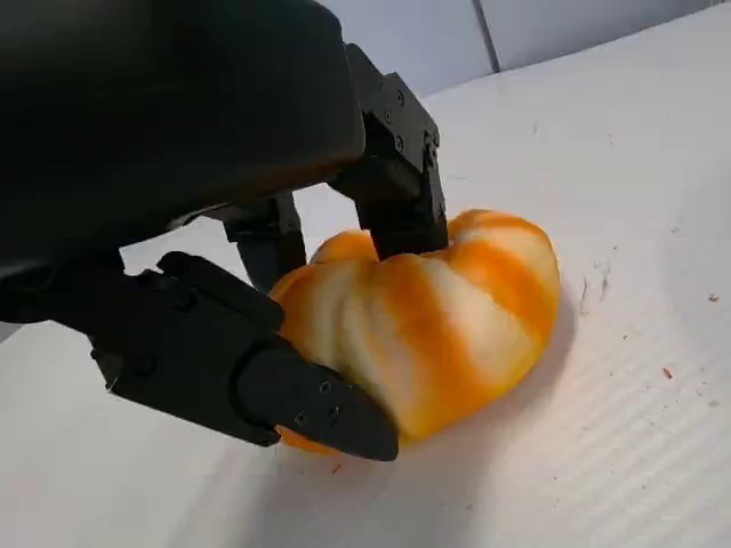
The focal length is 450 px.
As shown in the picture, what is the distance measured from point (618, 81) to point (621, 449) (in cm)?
28.6

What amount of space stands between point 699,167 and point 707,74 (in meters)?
0.11

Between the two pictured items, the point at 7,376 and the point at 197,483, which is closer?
the point at 197,483

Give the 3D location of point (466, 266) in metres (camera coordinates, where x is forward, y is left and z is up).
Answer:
(0.129, -0.027, 0.003)

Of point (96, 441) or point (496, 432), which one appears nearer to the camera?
point (496, 432)

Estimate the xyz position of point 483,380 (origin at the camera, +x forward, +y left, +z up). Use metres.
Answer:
(0.122, -0.030, -0.029)

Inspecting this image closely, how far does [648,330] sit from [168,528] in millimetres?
170

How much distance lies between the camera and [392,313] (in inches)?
4.81

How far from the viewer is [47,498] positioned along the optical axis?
0.19 m

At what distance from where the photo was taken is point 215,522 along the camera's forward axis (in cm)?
14.5

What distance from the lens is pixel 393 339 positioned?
4.71 inches

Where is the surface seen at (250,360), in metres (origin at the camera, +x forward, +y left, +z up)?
(0.088, 0.024, -0.017)

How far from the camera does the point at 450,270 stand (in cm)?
12.8

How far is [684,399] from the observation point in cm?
11.5

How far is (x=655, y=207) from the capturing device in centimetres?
18.3

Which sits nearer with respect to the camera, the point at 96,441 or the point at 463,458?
the point at 463,458

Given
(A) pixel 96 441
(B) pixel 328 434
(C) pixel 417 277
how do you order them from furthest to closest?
(A) pixel 96 441 → (C) pixel 417 277 → (B) pixel 328 434

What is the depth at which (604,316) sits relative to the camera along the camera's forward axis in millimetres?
148

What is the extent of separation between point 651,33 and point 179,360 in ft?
1.40

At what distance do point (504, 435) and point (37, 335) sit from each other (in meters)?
0.43

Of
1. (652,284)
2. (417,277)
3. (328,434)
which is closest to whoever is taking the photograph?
(328,434)

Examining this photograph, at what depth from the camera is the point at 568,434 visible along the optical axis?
0.396ft

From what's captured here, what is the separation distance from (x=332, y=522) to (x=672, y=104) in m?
0.27
